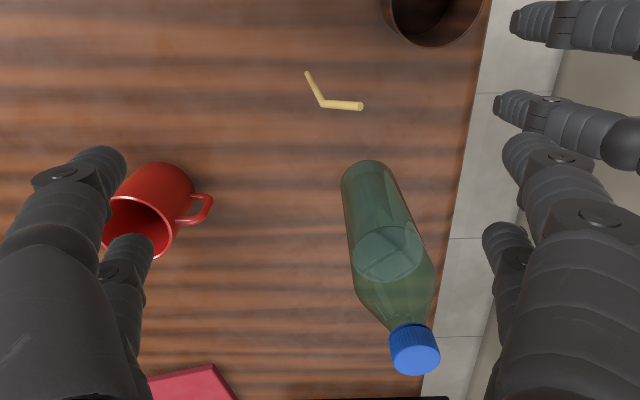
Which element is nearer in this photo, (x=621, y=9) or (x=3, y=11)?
(x=621, y=9)

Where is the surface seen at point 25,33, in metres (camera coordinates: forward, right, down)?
(0.429, -0.352, -0.199)

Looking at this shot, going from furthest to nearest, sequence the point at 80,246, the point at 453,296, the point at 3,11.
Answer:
the point at 453,296 > the point at 3,11 > the point at 80,246

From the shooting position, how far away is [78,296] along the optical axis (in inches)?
2.36

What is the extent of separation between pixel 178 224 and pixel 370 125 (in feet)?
0.926

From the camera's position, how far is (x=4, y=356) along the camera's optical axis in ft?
0.156

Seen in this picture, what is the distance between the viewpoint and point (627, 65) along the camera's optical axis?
35.96 inches

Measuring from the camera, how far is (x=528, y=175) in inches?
4.10

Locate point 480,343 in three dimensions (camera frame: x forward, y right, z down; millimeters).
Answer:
(1822, 814, 728)

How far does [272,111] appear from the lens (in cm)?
47.8

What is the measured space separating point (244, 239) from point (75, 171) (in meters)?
0.486

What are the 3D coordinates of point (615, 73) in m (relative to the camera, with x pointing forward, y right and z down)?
(0.951, 0.783, -0.335)

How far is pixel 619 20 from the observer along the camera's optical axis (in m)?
0.117

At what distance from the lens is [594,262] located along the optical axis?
0.199 feet

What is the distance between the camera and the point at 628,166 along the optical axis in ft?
0.409

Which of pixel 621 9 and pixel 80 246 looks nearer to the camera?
pixel 80 246

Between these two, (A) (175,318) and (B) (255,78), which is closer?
(B) (255,78)

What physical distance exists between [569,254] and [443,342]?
1977 millimetres

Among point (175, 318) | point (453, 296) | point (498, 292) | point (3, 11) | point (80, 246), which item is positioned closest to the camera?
point (80, 246)

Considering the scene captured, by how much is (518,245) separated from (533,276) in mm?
69

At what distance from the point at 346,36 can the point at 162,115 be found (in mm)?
261

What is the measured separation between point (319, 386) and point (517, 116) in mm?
752

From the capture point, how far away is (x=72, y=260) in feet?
0.224
